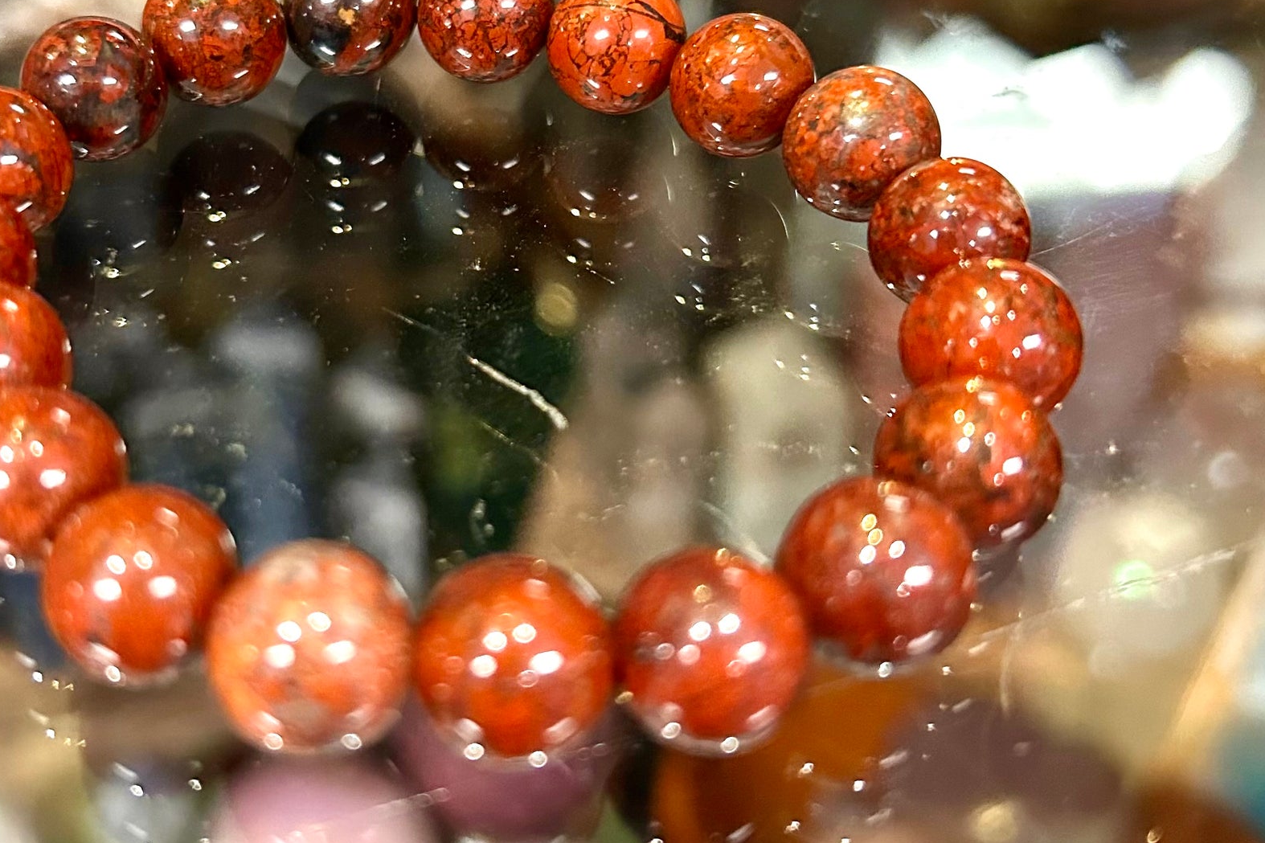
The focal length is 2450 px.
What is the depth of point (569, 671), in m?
0.136
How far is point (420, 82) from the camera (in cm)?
18.1
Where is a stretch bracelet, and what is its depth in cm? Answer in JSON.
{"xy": [485, 611], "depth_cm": 13.7}
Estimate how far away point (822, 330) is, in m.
0.163
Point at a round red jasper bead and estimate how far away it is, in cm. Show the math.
Pixel: (709, 649)
Endpoints: (704, 547), (715, 751)
Size in the image = √((715 - 704)² + (751 - 547)²) = 204 px
Actual size ≈ 1.1 cm
Distance = focal length · actual size / size in the image = 2450 · 1.1 / 204 = 13.2 cm
